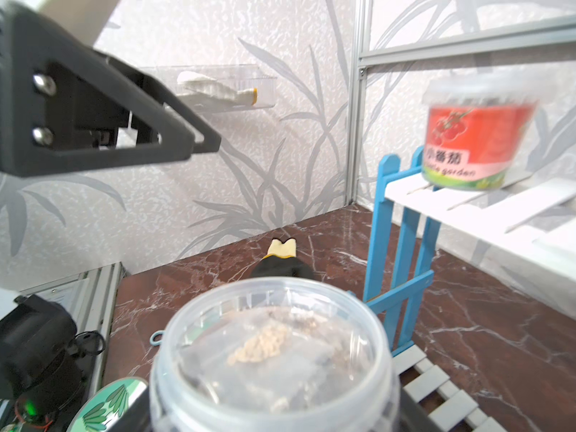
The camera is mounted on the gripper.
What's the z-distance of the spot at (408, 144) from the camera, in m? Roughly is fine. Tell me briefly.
Estimated at 0.64 meters.
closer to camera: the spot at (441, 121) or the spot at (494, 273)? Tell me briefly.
It's the spot at (441, 121).
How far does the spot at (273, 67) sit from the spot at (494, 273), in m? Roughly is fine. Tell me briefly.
That's roughly 0.66 meters.
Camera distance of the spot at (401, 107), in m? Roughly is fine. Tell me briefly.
It's about 0.63 meters away.
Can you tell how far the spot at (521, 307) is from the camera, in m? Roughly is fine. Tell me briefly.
Its depth is about 0.44 meters.
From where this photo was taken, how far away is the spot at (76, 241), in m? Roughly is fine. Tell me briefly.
Around 0.54 meters.
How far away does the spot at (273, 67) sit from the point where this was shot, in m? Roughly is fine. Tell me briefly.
It's roughly 0.61 meters from the lens.
